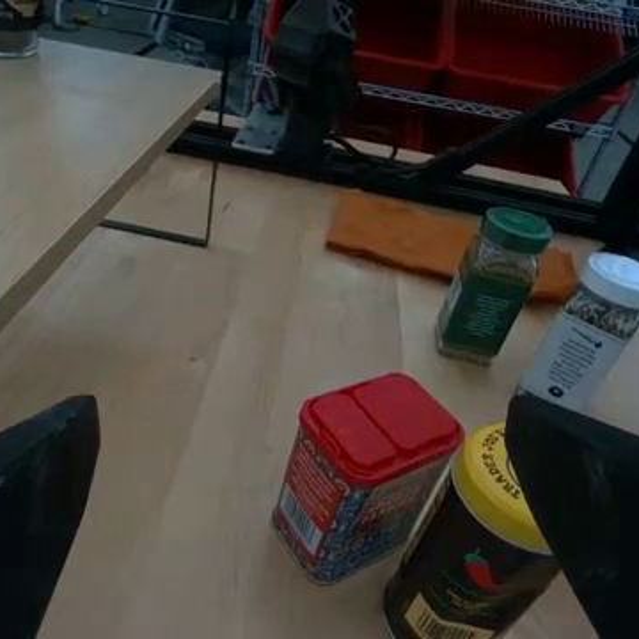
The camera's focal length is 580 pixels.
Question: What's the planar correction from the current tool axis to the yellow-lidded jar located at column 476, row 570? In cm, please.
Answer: The alignment correction needed for the yellow-lidded jar located at column 476, row 570 in the tool frame is 6.9 centimeters to the right and 9.7 centimeters down.

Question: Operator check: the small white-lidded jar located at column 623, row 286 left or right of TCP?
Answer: Easy: right.

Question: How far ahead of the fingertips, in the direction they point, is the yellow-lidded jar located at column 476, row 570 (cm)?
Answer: Roughly 6.6 centimeters.

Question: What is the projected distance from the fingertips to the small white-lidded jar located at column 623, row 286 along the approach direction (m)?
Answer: The small white-lidded jar located at column 623, row 286 is 0.220 meters ahead.

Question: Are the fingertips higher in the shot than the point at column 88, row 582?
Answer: Yes.

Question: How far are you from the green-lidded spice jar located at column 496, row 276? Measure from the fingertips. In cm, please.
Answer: The green-lidded spice jar located at column 496, row 276 is 31.5 centimeters away.

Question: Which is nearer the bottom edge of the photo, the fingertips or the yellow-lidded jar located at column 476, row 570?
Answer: The yellow-lidded jar located at column 476, row 570 is nearer the bottom of the photo than the fingertips.

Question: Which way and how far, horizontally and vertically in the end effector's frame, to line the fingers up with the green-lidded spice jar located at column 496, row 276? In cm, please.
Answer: To center the green-lidded spice jar located at column 496, row 276 on the tool axis, the gripper moves 15.0 centimeters to the right and 4.4 centimeters down.

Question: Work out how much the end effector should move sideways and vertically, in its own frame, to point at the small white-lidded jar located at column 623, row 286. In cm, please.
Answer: In the gripper's frame, pointing the fingers straight at the small white-lidded jar located at column 623, row 286 calls for a shift of 20.2 centimeters to the right and 3.6 centimeters down.

